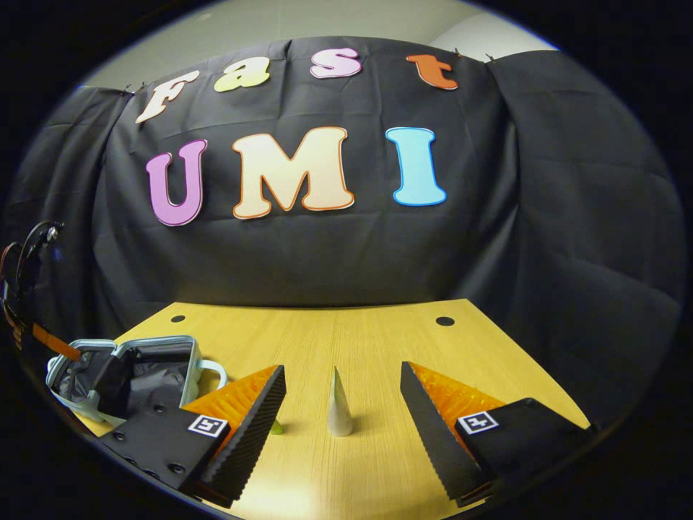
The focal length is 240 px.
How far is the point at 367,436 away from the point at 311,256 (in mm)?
537

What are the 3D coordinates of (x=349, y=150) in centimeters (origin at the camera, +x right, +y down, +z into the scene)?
(1.2, -38.2, 63.8)

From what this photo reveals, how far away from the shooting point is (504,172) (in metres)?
0.673

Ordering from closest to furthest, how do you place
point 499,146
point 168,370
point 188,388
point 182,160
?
point 188,388 → point 168,370 → point 182,160 → point 499,146

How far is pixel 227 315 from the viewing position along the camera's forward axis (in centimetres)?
62.6

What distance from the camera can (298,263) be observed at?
66.5cm

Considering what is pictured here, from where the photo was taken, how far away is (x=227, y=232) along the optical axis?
630mm

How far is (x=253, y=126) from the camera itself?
0.600 m

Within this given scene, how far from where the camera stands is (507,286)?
0.764 m

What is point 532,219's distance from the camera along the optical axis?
0.656 m

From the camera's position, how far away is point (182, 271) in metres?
0.640

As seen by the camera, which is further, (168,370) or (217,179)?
(217,179)

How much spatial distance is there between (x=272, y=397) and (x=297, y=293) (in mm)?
590

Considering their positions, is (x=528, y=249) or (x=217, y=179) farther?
(x=528, y=249)

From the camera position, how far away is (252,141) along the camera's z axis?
604mm

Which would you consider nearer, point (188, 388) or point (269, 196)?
point (188, 388)

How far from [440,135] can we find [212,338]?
0.994 metres

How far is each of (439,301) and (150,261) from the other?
1.038m

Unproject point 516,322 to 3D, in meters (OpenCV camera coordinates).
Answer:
(0.716, 0.288, 0.743)

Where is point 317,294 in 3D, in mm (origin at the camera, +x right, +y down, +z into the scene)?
(-86, 118, 687)

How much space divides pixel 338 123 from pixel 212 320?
2.638ft

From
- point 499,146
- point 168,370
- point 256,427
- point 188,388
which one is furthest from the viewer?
point 499,146

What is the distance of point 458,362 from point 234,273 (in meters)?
0.671
